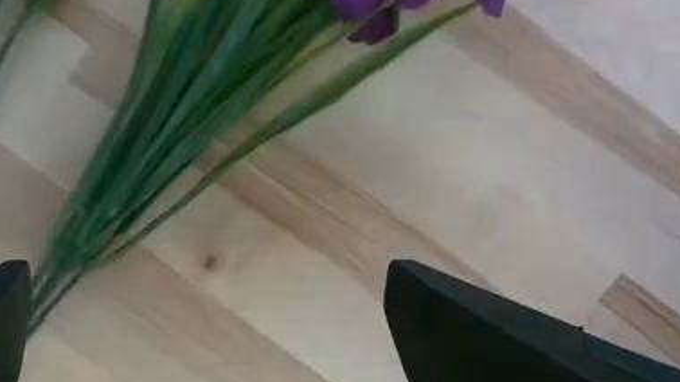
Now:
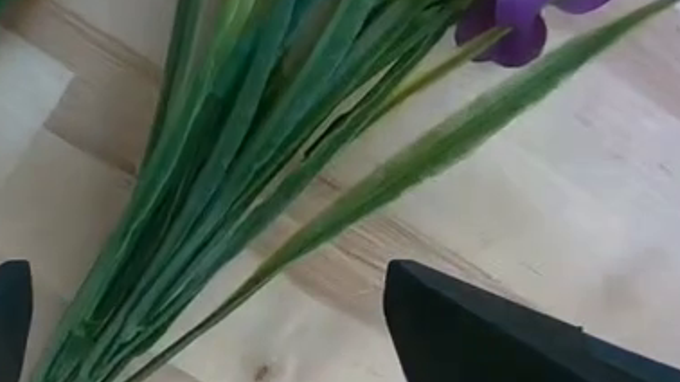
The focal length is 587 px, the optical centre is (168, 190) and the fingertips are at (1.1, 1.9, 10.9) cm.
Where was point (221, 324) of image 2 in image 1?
[176, 215]
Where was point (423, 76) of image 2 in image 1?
[315, 49]
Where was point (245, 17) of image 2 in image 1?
[192, 6]
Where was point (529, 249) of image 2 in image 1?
[407, 182]
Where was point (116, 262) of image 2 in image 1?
[103, 161]
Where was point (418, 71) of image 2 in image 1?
[311, 43]
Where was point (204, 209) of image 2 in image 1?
[161, 129]
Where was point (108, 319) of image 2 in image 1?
[98, 201]
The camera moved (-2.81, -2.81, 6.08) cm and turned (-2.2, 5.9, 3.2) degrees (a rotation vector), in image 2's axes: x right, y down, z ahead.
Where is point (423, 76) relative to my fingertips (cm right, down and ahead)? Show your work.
In image 1: (315, 49)
Lens distortion: small
With the camera's turn undone = (315, 49) rotated by (2.2, -5.9, -3.2) degrees = (245, 22)
Shift in x = 245 - 423 = -178 px
Pixels from centre = 245 - 168 = 77 px
Depth = (focal length * move right - pixels from centre * move ahead) / shift = (587 * (-2.81) - 77 * 6.08) / (-178) = (-1649.47 - 468.16) / (-178) = -2117.63 / (-178) = 11.9 cm
Right of the camera = (x - centre x) * depth / focal length = (423 - 168) * 11.9 / 587 = 5.2 cm
Down from the camera = (y - centre y) * depth / focal length = (76 - 190) * 11.9 / 587 = -2.3 cm
From the fingertips = (right, down, depth) - fingertips = (5.2, -2.3, 11.9) - (1.1, 1.9, 10.9) = (4.1, -4.2, 1.0) cm
Is that point where the fingertips would close? no
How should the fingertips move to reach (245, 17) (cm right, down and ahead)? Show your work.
In image 1: (192, 6)
Lens distortion: small
With the camera's turn undone = (192, 6) rotated by (2.2, -5.9, -3.2) degrees = (120, -19)
Shift in x = 120 - 245 = -125 px
Pixels from centre = 120 - 168 = -48 px
Depth = (focal length * move right - pixels from centre * move ahead) / shift = (587 * (-2.81) - (-48) * 6.08) / (-125) = (-1649.47 - (-291.84)) / (-125) = -1357.63 / (-125) = 10.9 cm
Right of the camera = (x - centre x) * depth / focal length = (245 - 168) * 10.9 / 587 = 1.4 cm
Down from the camera = (y - centre y) * depth / focal length = (17 - 190) * 10.9 / 587 = -3.2 cm
From the fingertips = (right, down, depth) - fingertips = (1.4, -3.2, 10.9) - (1.1, 1.9, 10.9) = (0.3, -5.1, 0.0) cm
Is that point where the fingertips would close? no
